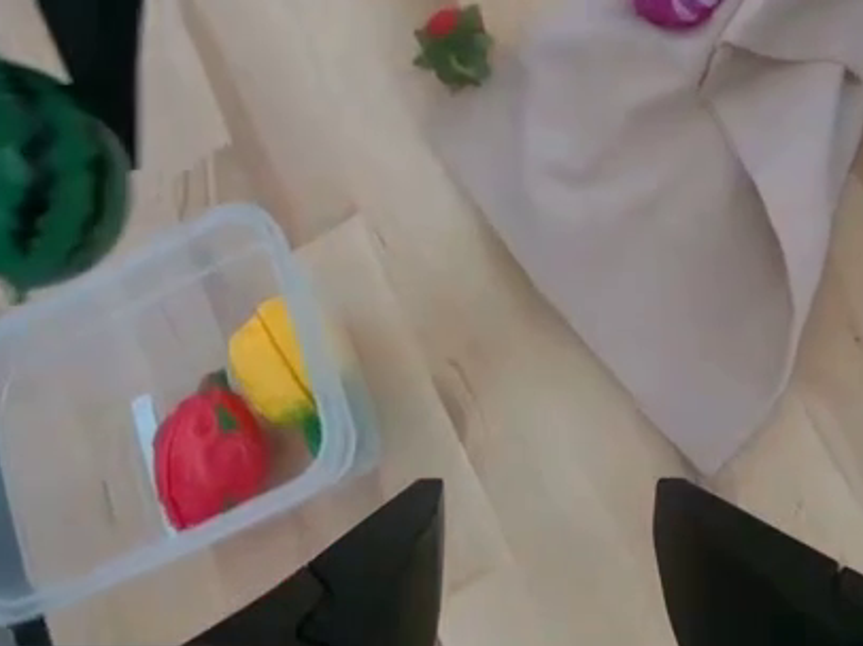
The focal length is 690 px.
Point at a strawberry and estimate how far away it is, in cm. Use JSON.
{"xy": [453, 43], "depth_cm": 32.9}
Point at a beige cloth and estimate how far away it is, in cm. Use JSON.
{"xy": [713, 234], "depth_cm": 30.8}
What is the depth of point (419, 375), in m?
0.333
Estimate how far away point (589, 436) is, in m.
0.310
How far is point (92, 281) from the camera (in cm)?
28.2
